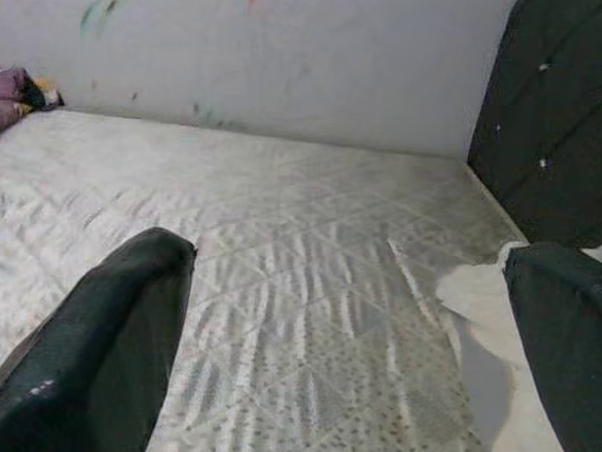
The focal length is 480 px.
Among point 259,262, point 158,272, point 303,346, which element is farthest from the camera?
point 259,262

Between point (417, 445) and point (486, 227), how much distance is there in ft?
2.121

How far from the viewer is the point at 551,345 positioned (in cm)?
8.6

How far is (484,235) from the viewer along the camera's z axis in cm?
104.8

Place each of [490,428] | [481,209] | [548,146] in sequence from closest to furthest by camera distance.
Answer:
[490,428] < [548,146] < [481,209]

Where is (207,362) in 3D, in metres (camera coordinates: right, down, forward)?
(-0.123, 0.181, 0.633)

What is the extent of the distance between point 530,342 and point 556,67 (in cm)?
109.5

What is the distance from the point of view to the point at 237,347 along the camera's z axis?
2.177 feet

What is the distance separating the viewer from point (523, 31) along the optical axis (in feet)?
3.837

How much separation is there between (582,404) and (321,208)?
993 millimetres

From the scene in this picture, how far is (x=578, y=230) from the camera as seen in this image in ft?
2.867

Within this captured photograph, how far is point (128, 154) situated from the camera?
1.192 metres

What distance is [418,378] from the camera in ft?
2.159

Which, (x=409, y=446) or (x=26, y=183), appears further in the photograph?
(x=26, y=183)

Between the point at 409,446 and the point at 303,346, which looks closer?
the point at 409,446

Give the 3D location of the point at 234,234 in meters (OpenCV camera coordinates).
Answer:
(-0.127, 0.016, 0.925)

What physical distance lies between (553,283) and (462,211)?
3.632 feet

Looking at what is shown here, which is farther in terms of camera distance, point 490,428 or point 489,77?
point 489,77

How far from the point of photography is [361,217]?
105.2 centimetres

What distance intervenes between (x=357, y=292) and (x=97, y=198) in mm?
559

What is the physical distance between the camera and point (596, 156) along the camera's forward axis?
0.850 meters

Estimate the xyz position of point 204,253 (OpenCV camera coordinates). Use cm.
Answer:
(-17.0, 4.9, 85.6)

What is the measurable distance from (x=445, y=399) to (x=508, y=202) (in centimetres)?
66.1
